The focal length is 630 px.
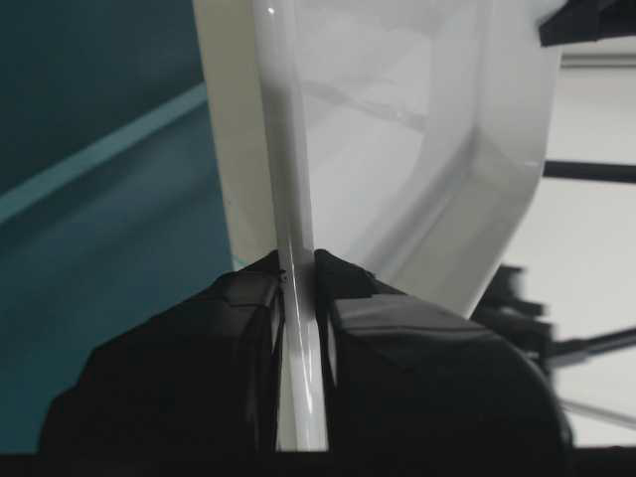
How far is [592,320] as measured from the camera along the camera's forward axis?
1.412 m

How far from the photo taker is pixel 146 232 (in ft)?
1.416

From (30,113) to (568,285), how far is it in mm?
1293

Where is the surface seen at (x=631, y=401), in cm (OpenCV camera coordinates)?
(81.4, 41.9, 157.1)

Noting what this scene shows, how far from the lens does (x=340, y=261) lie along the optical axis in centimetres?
14.9

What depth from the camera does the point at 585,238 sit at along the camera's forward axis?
1.327 m

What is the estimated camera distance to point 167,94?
0.435 meters

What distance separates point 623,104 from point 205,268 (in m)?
1.030

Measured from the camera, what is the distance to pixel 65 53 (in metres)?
0.366

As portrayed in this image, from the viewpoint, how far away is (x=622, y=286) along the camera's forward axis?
1339 mm

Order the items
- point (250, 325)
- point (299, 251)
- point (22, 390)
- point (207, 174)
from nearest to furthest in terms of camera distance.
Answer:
1. point (250, 325)
2. point (299, 251)
3. point (22, 390)
4. point (207, 174)

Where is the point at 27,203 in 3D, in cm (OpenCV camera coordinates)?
(-15.7, -1.8, 35.6)

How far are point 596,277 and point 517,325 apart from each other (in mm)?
634

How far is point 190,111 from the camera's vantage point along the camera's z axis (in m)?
0.454

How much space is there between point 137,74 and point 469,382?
378 mm

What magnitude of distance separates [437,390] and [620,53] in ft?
4.184

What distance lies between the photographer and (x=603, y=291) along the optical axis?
1.366 meters

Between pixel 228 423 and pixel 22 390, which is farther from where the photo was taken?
pixel 22 390

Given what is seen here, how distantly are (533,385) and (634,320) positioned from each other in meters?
1.462

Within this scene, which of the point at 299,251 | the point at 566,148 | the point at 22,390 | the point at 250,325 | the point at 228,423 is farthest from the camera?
the point at 566,148

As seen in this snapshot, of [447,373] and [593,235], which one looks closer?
[447,373]

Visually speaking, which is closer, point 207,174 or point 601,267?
point 207,174

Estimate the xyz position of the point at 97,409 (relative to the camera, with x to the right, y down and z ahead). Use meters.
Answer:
(-0.025, 0.021, 0.075)
